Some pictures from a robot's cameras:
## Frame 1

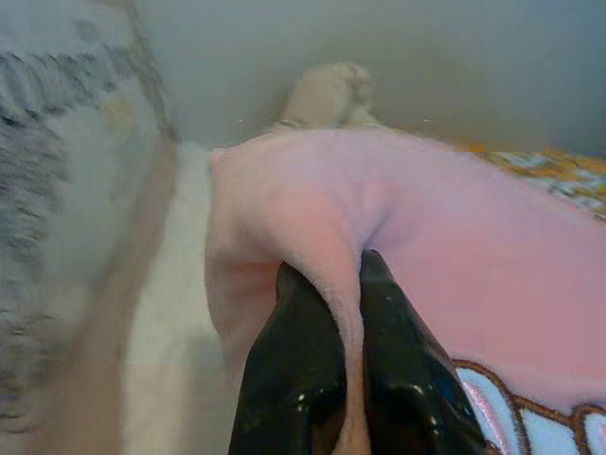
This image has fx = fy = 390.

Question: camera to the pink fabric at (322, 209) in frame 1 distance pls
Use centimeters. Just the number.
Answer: 9

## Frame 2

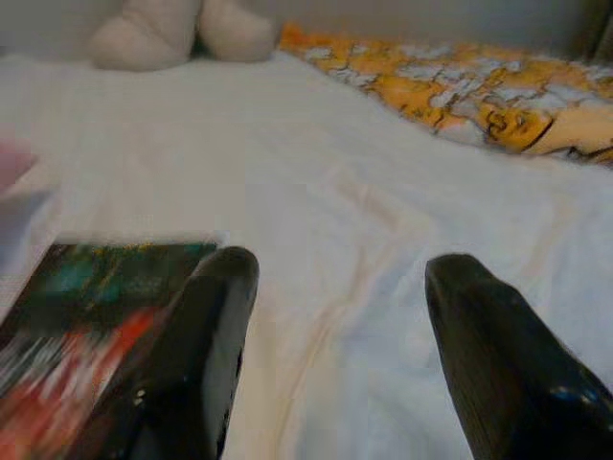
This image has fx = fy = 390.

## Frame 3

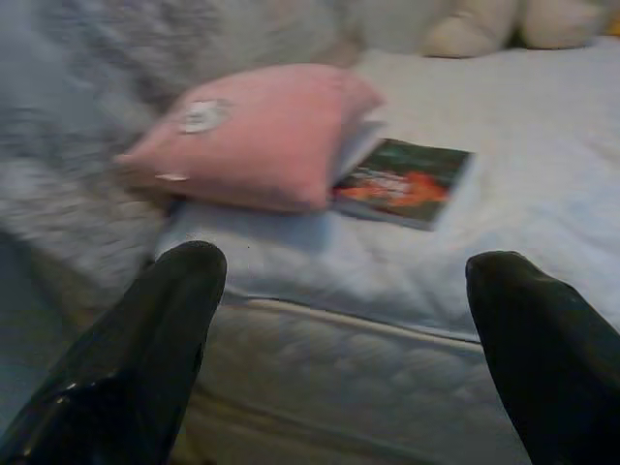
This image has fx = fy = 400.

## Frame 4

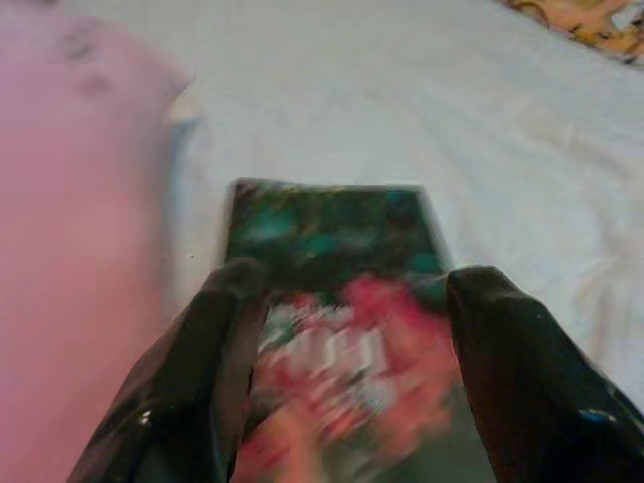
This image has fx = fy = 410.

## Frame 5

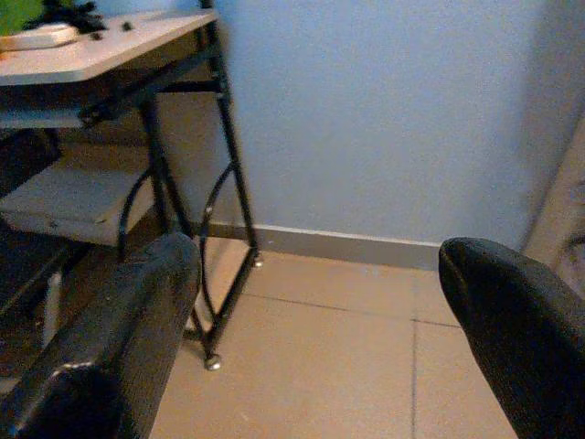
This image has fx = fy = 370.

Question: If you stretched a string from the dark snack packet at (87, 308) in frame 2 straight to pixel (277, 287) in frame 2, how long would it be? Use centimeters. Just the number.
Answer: 14

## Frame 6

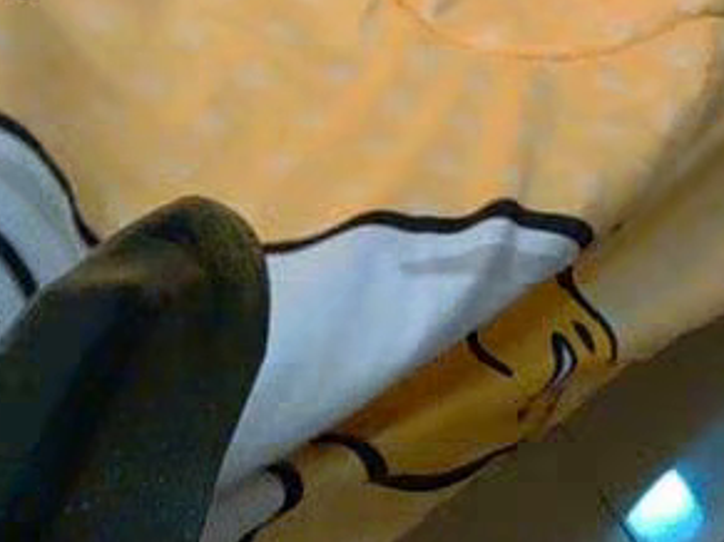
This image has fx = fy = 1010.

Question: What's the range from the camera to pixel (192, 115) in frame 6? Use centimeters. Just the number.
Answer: 30

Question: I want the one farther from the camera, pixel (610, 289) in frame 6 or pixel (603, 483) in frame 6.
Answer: pixel (603, 483) in frame 6

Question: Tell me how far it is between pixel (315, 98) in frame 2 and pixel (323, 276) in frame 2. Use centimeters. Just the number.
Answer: 56

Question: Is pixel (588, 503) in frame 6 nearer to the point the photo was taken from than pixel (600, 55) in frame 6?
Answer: No

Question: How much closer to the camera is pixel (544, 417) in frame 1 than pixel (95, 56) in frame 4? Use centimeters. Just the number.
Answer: 12

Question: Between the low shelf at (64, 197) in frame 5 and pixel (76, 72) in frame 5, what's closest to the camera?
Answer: pixel (76, 72) in frame 5

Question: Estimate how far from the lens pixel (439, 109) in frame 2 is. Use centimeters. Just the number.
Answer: 70

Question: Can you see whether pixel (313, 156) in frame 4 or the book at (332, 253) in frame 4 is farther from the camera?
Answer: pixel (313, 156) in frame 4

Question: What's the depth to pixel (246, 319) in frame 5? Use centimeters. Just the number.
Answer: 99

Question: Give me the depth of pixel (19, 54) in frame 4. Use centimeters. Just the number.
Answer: 19

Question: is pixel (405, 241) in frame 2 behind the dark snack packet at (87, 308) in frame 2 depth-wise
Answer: Yes

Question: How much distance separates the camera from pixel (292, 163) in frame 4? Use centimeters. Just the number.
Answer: 34

